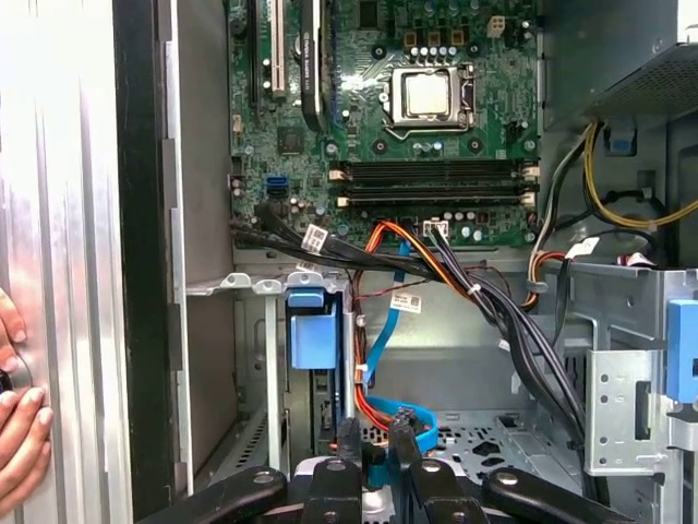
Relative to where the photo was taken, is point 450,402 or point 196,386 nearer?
point 196,386

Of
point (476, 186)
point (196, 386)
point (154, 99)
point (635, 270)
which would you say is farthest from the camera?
point (476, 186)

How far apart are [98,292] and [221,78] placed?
8.32 inches

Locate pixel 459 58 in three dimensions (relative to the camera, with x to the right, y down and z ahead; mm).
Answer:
(88, -165, 338)

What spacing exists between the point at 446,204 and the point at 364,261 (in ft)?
0.319

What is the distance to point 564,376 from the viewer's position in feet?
0.835

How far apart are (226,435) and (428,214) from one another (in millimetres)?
228

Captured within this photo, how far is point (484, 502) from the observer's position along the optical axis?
10.4 cm

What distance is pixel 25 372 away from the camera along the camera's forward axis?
14.84 inches

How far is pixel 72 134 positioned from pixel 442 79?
314mm

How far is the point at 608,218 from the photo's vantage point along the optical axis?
0.309 m

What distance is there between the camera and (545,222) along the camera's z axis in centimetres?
33.5

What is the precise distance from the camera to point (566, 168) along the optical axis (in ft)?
1.087

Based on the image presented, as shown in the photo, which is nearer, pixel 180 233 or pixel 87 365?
pixel 180 233

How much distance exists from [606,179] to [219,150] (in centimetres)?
30.9

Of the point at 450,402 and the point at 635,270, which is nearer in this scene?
the point at 635,270

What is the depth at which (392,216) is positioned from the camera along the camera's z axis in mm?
342

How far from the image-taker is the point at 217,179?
31.9cm

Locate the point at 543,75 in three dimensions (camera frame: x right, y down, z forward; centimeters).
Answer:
(15.6, -15.3, 34.1)

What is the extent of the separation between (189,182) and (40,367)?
0.835ft

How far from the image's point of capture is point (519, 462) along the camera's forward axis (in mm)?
296

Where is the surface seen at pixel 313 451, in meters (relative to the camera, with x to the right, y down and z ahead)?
(-0.017, 0.093, 0.218)

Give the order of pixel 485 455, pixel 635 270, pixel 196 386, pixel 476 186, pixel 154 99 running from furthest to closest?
pixel 476 186 > pixel 485 455 > pixel 196 386 > pixel 635 270 > pixel 154 99
